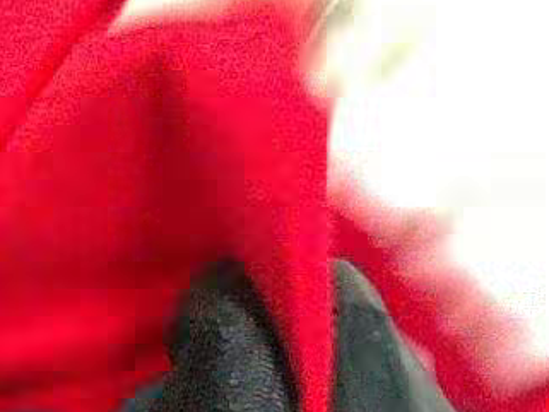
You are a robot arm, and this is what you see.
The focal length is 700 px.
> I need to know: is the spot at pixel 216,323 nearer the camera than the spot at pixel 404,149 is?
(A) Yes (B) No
A
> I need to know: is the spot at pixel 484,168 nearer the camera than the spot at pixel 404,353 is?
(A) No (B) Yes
A
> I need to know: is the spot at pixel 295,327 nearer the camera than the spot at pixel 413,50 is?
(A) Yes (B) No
A
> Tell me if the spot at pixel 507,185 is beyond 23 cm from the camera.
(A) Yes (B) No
B
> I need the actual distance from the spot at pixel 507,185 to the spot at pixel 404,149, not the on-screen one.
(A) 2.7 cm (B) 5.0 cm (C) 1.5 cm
A
